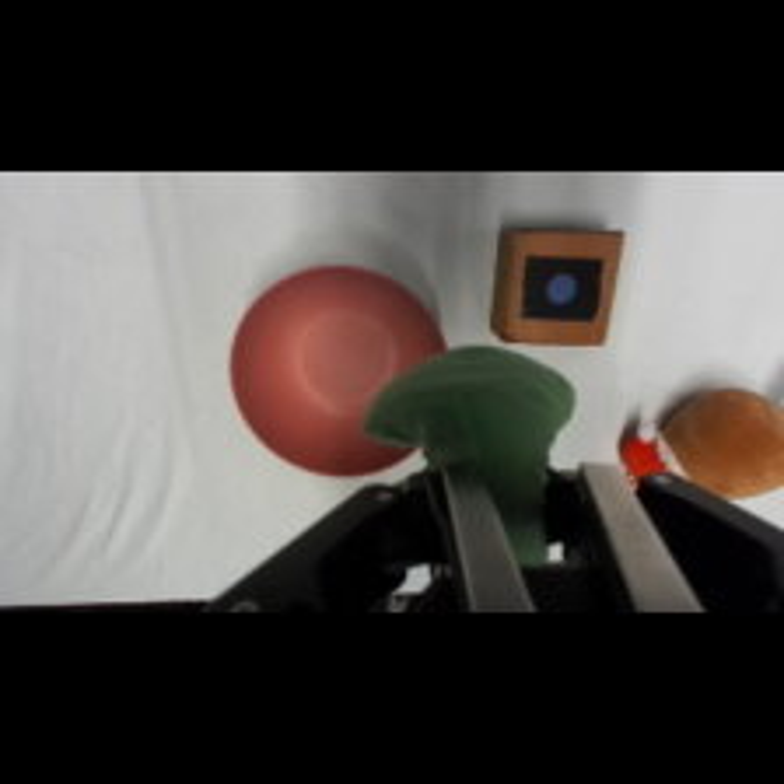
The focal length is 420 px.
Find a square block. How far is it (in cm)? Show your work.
Position in the image: (551, 288)
Endpoints: (497, 282), (613, 290)
Span in the image = sqrt((613 - 497)**2 + (290 - 282)**2) = 116 px
Real span ~ 8.9 cm
Depth = focal length * real span / span in the image = 420 * 8.9 / 116 = 32.2 cm
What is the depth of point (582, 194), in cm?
34.4
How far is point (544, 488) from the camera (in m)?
0.126
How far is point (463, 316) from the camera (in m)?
0.377
